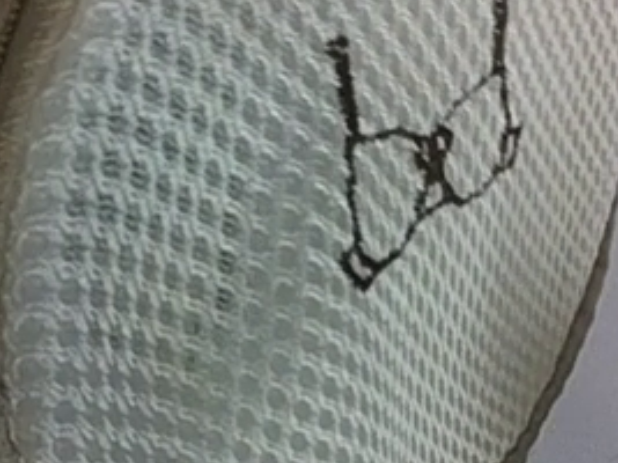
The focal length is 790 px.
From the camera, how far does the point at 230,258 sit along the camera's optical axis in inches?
3.89

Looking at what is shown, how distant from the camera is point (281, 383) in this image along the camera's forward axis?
110 mm

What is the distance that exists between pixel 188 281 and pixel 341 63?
0.113ft

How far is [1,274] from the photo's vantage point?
0.079 m

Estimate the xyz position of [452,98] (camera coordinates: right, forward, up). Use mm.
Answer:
(23, 124, 21)

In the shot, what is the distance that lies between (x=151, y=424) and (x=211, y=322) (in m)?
0.015

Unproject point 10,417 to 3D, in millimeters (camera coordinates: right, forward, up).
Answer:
(-34, 83, -21)

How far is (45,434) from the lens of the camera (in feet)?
0.283

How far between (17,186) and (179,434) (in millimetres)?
40

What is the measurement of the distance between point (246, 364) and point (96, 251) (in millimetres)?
29

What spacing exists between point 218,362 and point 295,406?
0.057 feet

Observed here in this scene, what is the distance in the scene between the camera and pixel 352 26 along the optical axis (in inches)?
4.04

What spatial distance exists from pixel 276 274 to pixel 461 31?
0.161 feet

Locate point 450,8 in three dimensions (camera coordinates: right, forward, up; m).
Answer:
(0.021, 0.116, 0.034)

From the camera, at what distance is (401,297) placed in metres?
0.126

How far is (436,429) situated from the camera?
14.3cm

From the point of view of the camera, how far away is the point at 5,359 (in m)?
0.082

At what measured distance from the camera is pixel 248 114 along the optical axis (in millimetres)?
95
